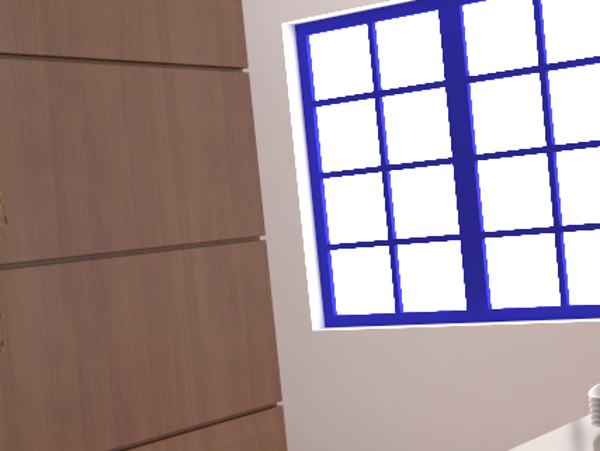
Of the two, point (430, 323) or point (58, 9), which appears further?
point (430, 323)

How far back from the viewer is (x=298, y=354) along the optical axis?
19.4 ft

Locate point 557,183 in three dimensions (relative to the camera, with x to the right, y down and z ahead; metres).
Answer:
(1.07, -0.18, 5.11)

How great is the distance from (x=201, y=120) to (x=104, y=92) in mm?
284

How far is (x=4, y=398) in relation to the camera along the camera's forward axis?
2416mm

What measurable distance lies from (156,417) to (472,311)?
2892mm

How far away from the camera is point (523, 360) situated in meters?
5.14

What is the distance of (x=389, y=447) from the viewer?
561 cm

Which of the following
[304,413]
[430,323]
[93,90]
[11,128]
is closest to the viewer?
[11,128]

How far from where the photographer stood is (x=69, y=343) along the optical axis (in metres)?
2.54

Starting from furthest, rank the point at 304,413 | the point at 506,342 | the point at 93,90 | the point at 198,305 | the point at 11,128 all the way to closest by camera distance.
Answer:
the point at 304,413, the point at 506,342, the point at 198,305, the point at 93,90, the point at 11,128

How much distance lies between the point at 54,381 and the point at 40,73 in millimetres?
603

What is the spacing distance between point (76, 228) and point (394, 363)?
3.17 m

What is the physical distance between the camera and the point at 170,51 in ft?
9.24

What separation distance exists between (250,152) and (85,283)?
0.59m

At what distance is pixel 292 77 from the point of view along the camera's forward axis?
231 inches

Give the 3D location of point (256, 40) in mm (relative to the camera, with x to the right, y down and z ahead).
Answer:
(-198, -869, 5942)

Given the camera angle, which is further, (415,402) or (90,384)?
(415,402)

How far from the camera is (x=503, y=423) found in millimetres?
5222

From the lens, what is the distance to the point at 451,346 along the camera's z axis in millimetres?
5365

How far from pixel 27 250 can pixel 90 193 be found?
0.20 m

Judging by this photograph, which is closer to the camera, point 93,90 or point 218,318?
point 93,90

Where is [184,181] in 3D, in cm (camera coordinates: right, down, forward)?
(-25, -10, 282)
